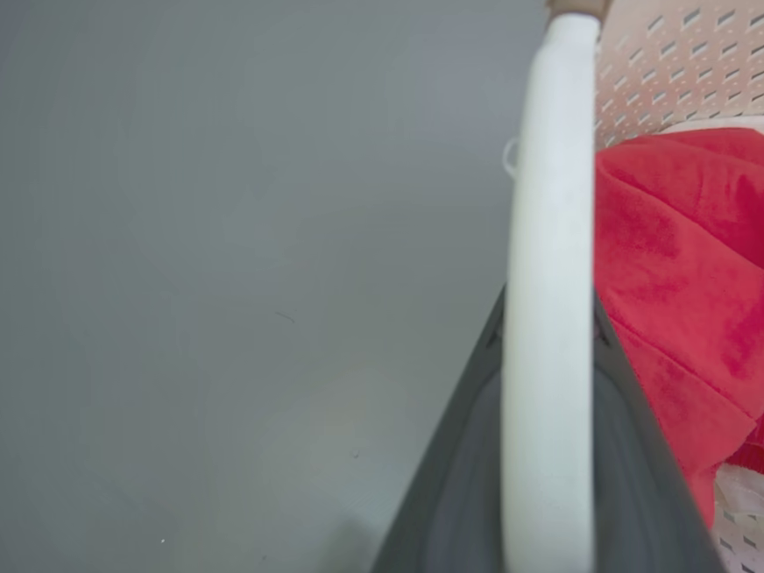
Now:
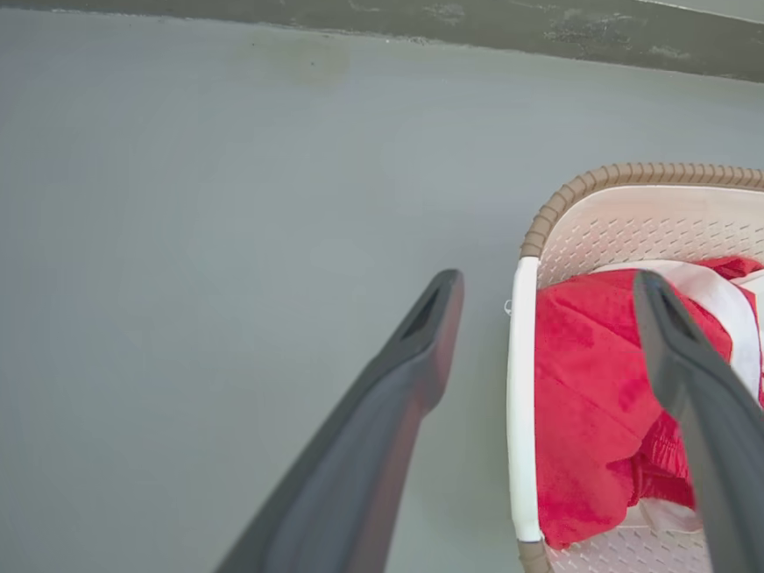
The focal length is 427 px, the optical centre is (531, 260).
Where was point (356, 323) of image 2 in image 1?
[283, 214]
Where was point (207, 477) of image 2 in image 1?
[77, 442]
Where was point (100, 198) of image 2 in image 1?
out of view
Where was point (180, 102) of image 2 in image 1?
out of view
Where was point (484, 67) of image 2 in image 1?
out of view
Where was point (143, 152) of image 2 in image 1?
out of view
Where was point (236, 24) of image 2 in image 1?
out of view
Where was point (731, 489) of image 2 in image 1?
on the gripper
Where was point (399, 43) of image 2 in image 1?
out of view
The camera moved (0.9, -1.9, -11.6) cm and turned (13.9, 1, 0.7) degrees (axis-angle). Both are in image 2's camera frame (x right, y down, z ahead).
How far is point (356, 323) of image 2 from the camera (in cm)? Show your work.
In image 1: (283, 214)
Lens distortion: small
With the camera's turn undone = (283, 214) rotated by (-13.9, -1, -0.7) degrees = (272, 321)
Shift in x = 272 - 356 = -84 px
Pixels from centre = 272 - 531 = -259 px
Depth = (focal length × move right - pixels from centre × move ahead) / shift = (427 × 0.9 - (-259) × (-11.6)) / (-84) = (384.3 - 3004.4) / (-84) = -2620.1 / (-84) = 31.2 cm
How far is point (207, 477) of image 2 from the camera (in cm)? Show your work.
In image 1: (77, 442)
Lens distortion: too large to triangulate
Depth ≈ 25.7 cm
